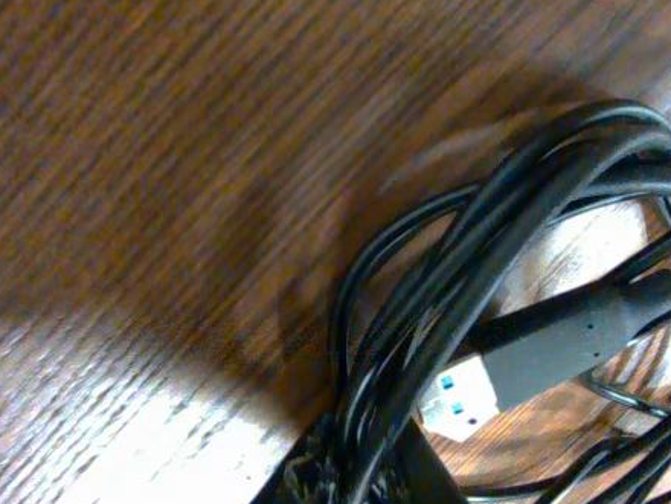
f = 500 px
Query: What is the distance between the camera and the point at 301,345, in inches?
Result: about 3.3 in
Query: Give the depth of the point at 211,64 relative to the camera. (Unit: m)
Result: about 0.063 m
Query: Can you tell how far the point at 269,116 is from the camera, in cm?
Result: about 6.7 cm
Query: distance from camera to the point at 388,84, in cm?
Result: about 7.1 cm
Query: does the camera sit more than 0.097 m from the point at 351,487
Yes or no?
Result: no
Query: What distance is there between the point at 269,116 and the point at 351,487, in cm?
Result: about 5.5 cm
